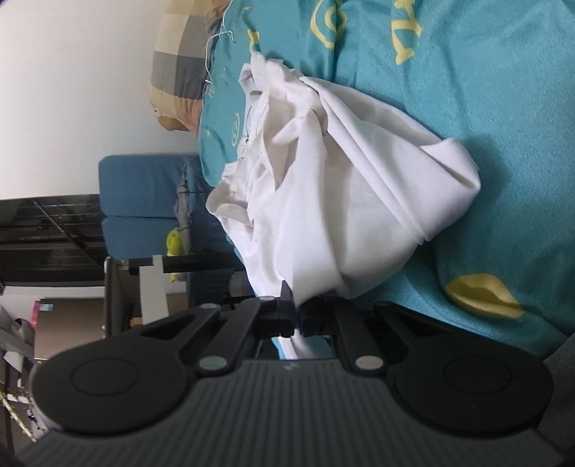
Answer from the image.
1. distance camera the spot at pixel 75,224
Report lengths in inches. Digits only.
55
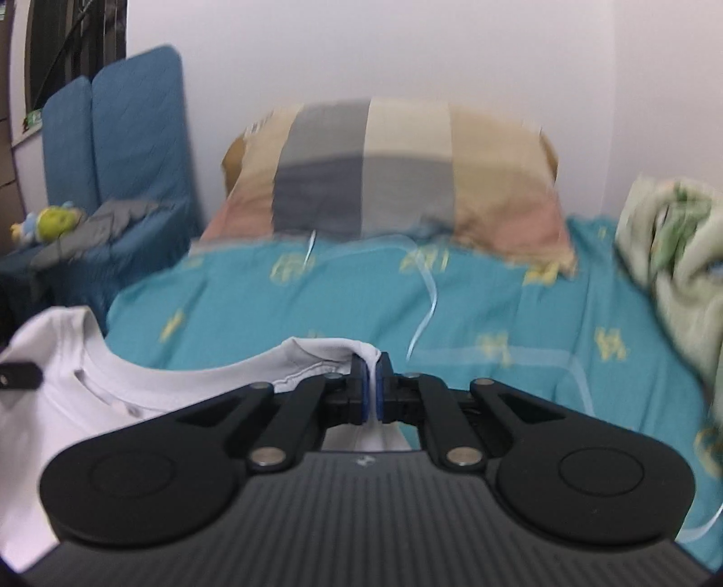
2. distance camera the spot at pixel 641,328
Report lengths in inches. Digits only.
14
